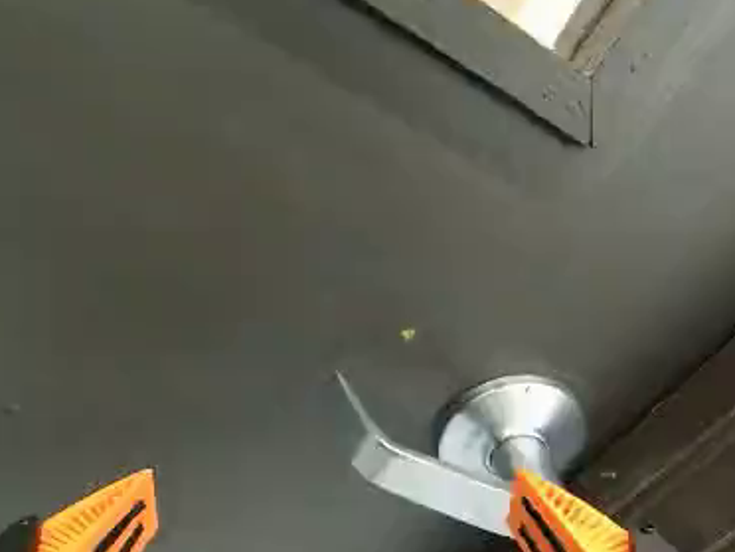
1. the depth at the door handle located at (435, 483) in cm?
21.1 centimetres
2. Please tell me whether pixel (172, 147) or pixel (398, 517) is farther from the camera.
Pixel (398, 517)
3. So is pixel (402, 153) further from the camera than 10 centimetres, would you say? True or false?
True
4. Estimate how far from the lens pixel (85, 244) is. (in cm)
24.2 centimetres
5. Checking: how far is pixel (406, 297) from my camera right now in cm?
26.9 centimetres
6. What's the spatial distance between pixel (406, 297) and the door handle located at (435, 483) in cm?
10.3 centimetres
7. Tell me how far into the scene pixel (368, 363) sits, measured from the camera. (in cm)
28.0 centimetres
